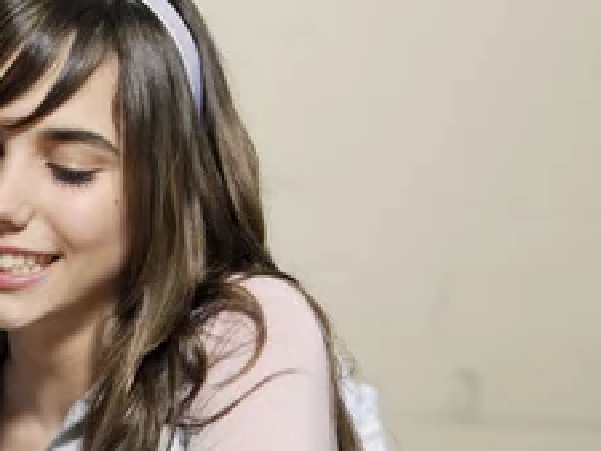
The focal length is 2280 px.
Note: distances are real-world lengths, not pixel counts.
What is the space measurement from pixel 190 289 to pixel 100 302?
82 mm

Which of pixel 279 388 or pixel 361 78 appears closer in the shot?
pixel 279 388

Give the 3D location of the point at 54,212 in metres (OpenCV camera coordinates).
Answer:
(-0.19, -0.01, 1.74)

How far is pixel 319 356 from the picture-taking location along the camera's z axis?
69.0 inches

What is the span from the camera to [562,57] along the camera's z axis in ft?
12.1

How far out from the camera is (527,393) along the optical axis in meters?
3.63

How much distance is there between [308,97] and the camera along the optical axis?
11.5 feet

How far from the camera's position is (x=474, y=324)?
3.59 m

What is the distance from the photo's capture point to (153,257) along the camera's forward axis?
1.79m

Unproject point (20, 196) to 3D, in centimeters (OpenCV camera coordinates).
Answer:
(-21, -2, 172)

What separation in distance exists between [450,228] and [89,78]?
73.5 inches

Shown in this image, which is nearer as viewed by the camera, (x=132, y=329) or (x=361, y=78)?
(x=132, y=329)

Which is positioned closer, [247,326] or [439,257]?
[247,326]

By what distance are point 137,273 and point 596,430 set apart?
1.98m

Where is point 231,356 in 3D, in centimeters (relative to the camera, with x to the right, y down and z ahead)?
(-5, 10, 174)

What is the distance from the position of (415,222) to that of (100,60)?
1.82 m

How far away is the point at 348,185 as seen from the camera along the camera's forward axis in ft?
11.5

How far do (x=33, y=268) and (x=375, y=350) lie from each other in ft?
5.96

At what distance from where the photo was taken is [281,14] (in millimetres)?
3483

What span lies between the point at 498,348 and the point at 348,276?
0.94 feet

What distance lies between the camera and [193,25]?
1881mm
